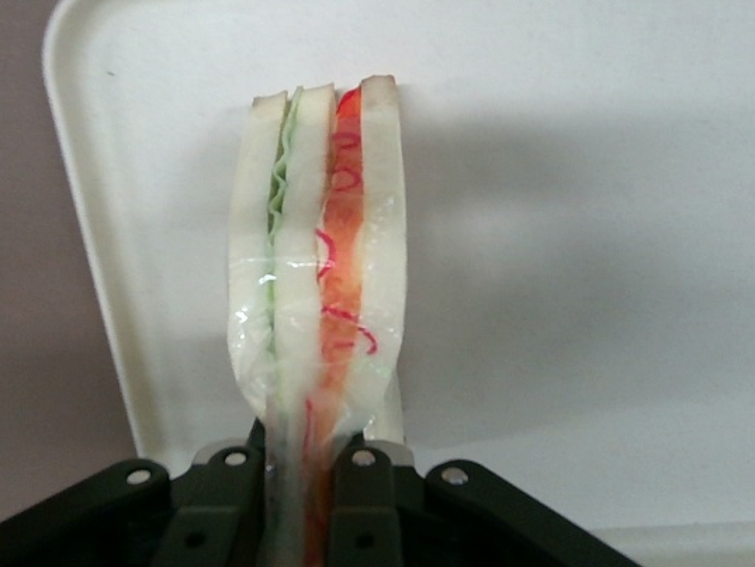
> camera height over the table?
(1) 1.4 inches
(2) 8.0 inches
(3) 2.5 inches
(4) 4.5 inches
2
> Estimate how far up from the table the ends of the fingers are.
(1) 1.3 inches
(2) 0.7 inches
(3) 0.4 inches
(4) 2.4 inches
4
